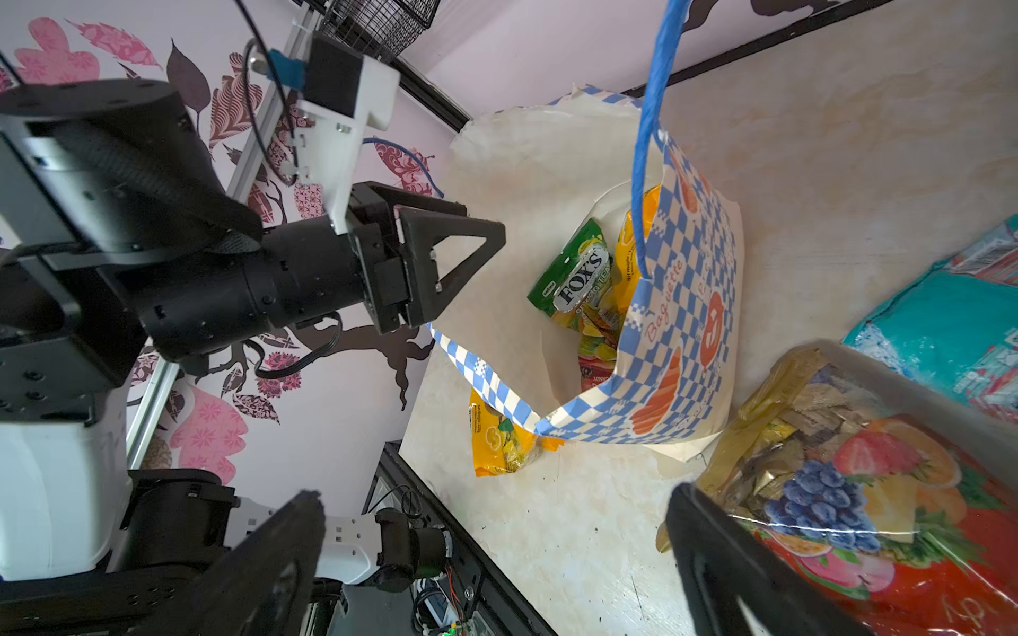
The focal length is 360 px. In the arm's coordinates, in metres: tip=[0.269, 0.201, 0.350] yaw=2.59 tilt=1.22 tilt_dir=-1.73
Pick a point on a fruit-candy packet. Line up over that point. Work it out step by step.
Fruit-candy packet: at (882, 513)
Going straight down, the gripper lands at: (804, 545)
Error right in the image ~ 0.060 m
Error up in the image ~ 0.012 m
Image right, in the arm's axes = (cos(yaw), sin(yaw)) = (cos(2.59), sin(2.59)) = (-0.852, 0.524)
Image up, in the arm's axes = (-sin(yaw), cos(yaw)) = (-0.524, -0.852)
Move = error right * image right + error up * image up = 0.060 * (-0.852, 0.524) + 0.012 * (-0.524, -0.852) = (-0.057, 0.021) m
Goal = tip + move = (0.269, 0.201) + (-0.057, 0.021) = (0.212, 0.222) m
Length of the move = sqrt((-0.057)**2 + 0.021**2) = 0.061 m
Lined up to begin with (within 0.02 m)? 0.061 >= 0.02, so no
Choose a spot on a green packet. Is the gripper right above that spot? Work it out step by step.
Green packet: at (570, 290)
Going straight down, the gripper lands at: (804, 545)
Error right in the image ~ -0.145 m
Error up in the image ~ 0.279 m
Image right, in the arm's axes = (cos(yaw), sin(yaw)) = (cos(2.59), sin(2.59)) = (-0.852, 0.524)
Image up, in the arm's axes = (-sin(yaw), cos(yaw)) = (-0.524, -0.852)
Move = error right * image right + error up * image up = -0.145 * (-0.852, 0.524) + 0.279 * (-0.524, -0.852) = (-0.023, -0.314) m
Goal = tip + move = (0.269, 0.201) + (-0.023, -0.314) = (0.246, -0.113) m
Length of the move = sqrt((-0.023)**2 + (-0.314)**2) = 0.315 m
Lined up (within 0.02 m)? 0.315 >= 0.02, so no
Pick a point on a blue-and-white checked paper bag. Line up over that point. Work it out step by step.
Blue-and-white checked paper bag: at (535, 162)
Going straight down, the gripper lands at: (804, 545)
Error right in the image ~ -0.087 m
Error up in the image ~ 0.360 m
Image right, in the arm's axes = (cos(yaw), sin(yaw)) = (cos(2.59), sin(2.59)) = (-0.852, 0.524)
Image up, in the arm's axes = (-sin(yaw), cos(yaw)) = (-0.524, -0.852)
Move = error right * image right + error up * image up = -0.087 * (-0.852, 0.524) + 0.360 * (-0.524, -0.852) = (-0.115, -0.352) m
Goal = tip + move = (0.269, 0.201) + (-0.115, -0.352) = (0.154, -0.151) m
Length of the move = sqrt((-0.115)**2 + (-0.352)**2) = 0.370 m
Lined up to begin with (within 0.02 m)? 0.370 >= 0.02, so no
